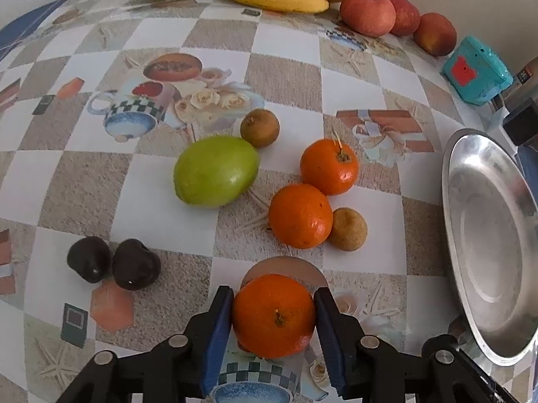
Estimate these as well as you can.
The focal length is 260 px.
Query: How wide does the hand have to open to take the green fruit at (216,168)? Tell me briefly.
Result: Roughly 4.5cm.
Query: Please identify which of the green fruit at (216,168) and the teal box at (462,70) is nearest the camera. Tell me briefly.
Result: Closer: the green fruit
